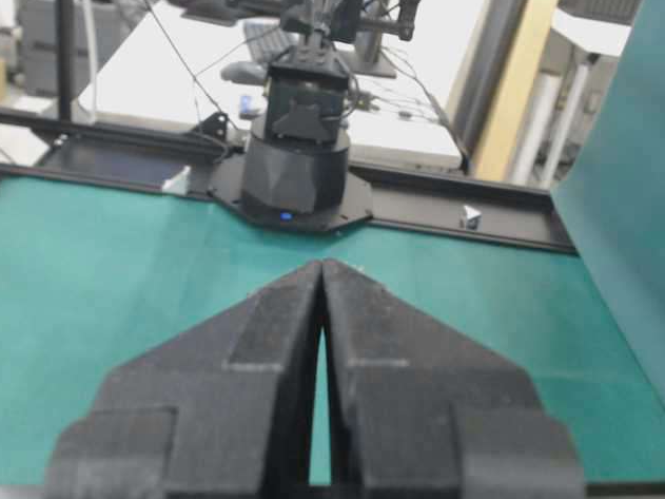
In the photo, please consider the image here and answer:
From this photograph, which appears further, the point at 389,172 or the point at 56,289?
the point at 389,172

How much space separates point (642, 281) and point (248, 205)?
0.43m

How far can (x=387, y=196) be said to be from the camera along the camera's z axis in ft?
2.90

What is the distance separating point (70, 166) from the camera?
815 millimetres

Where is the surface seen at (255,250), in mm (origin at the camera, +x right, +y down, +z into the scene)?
(-82, 1, 729)

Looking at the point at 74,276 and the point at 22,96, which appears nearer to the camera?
the point at 74,276

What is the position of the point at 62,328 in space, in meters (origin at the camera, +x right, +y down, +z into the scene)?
(-0.226, 0.066, 0.571)

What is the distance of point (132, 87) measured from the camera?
112.0 centimetres

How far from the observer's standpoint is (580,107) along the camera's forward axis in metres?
2.36

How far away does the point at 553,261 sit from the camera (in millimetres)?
827

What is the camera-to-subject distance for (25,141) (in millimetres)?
866

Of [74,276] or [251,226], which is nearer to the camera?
[74,276]

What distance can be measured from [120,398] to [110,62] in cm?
122.1

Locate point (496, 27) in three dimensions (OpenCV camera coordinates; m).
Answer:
(0.525, -0.707, 2.201)

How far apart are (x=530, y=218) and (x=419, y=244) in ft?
0.67

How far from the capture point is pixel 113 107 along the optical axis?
102.8cm

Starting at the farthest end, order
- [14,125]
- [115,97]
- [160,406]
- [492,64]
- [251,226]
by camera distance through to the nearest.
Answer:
1. [492,64]
2. [115,97]
3. [14,125]
4. [251,226]
5. [160,406]

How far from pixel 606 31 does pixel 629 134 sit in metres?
1.51

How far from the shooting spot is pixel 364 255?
2.474ft

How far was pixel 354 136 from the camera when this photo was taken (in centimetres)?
111.5

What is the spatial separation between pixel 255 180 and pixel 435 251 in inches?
8.71

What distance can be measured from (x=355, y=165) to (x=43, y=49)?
2.49 meters

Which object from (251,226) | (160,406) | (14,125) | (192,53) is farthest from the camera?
(192,53)
